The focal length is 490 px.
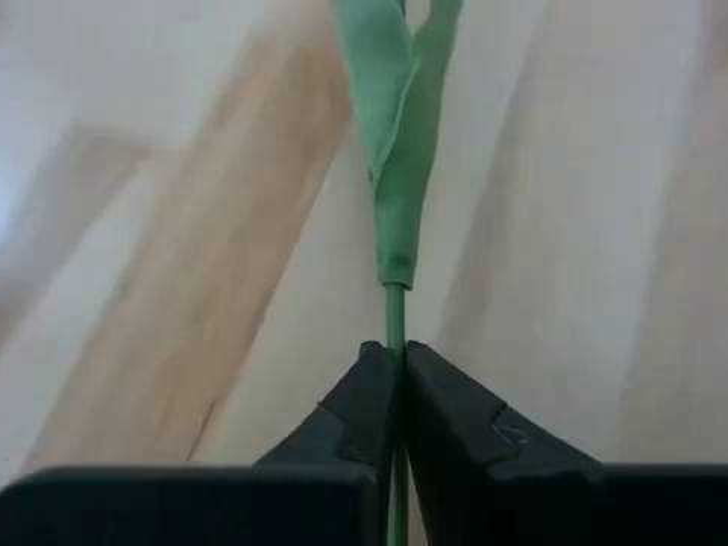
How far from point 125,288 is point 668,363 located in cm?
14.2

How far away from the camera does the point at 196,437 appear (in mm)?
120

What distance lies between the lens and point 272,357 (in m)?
0.125

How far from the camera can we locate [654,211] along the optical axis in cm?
13.3

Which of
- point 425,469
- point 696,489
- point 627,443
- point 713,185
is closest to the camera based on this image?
point 696,489

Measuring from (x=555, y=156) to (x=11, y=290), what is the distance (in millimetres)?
158

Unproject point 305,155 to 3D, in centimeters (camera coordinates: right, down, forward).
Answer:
(-1.7, -3.5, 14.5)

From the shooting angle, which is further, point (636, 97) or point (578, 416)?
point (636, 97)

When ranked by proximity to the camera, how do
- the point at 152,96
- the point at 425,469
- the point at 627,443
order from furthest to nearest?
1. the point at 152,96
2. the point at 627,443
3. the point at 425,469

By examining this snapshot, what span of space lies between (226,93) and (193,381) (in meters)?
0.089

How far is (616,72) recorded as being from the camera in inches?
5.87

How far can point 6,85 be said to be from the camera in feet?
0.524

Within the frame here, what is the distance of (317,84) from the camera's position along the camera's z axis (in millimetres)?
153

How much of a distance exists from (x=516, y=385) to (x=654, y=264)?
0.161 ft

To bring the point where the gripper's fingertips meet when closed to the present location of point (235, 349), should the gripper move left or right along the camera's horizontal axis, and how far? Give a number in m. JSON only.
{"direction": "left", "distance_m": 0.041}

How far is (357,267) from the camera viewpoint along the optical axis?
0.434 ft

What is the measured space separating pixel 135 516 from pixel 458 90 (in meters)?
0.143

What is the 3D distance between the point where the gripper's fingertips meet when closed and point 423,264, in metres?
0.032

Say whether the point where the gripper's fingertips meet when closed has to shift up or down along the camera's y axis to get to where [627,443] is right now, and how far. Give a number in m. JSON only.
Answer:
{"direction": "down", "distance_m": 0.020}

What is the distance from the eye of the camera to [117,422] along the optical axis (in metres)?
0.122

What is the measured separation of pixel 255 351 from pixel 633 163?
4.56 inches

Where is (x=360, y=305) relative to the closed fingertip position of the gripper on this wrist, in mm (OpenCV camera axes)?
(-9, -12, 19)

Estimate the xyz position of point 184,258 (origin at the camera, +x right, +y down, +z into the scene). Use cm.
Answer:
(-5.0, -0.4, 13.6)

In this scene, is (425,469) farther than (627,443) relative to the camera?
No

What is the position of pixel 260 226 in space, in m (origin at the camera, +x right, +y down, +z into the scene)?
(-0.029, -0.013, 0.138)

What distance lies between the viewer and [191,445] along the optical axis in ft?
0.390
